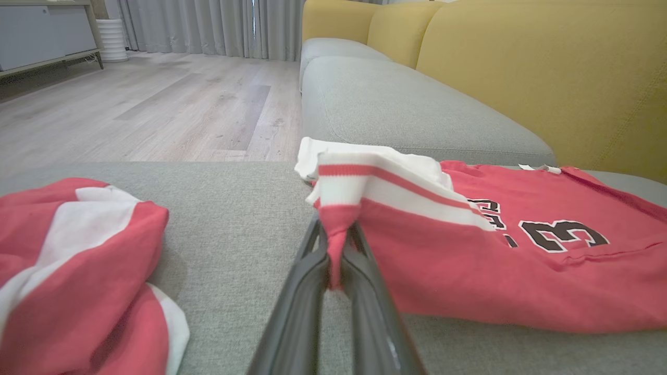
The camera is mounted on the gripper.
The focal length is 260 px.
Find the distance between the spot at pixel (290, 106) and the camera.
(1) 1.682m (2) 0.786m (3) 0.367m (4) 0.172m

(1) 1.682m

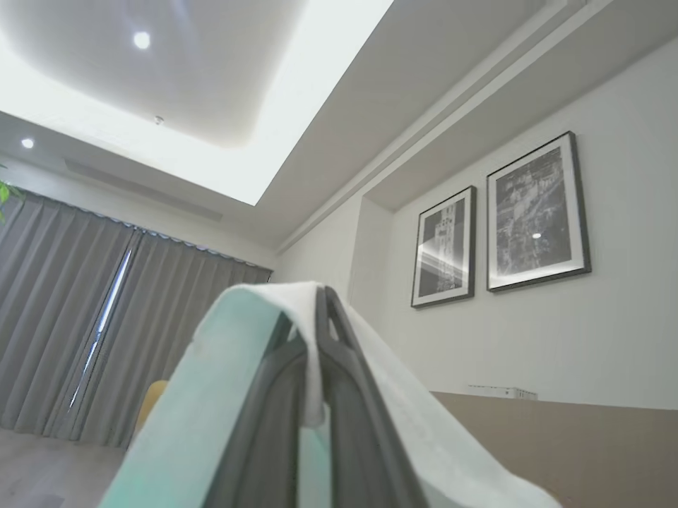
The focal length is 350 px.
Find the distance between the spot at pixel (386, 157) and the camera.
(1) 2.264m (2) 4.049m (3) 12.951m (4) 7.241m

(1) 2.264m

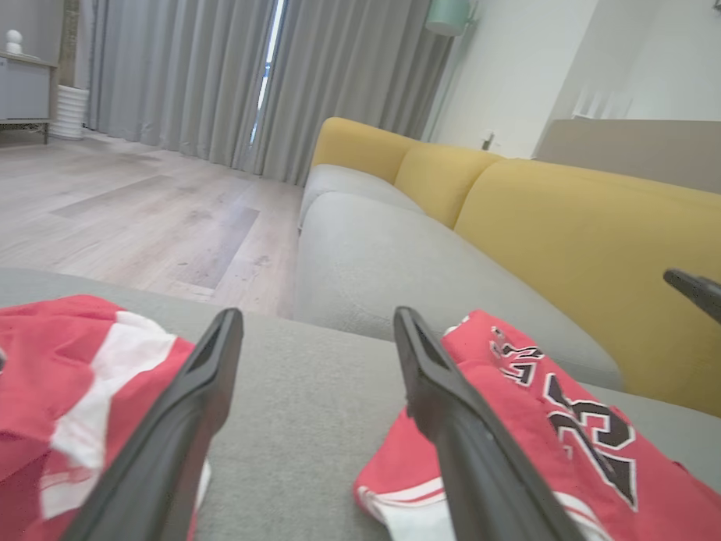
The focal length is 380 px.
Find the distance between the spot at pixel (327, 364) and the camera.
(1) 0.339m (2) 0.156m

(1) 0.339m

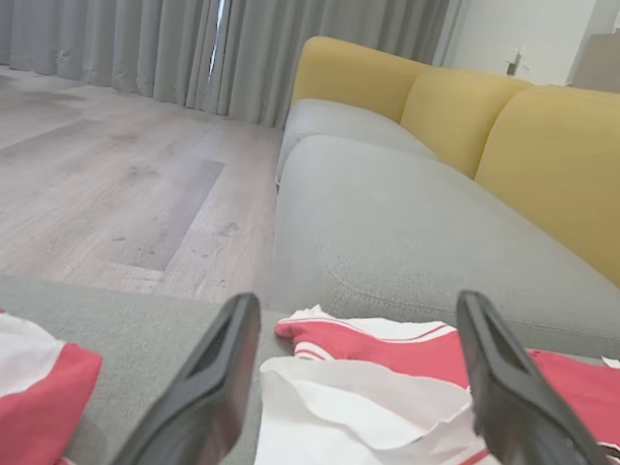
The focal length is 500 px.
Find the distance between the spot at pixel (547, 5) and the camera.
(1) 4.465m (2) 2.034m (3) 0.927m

(2) 2.034m

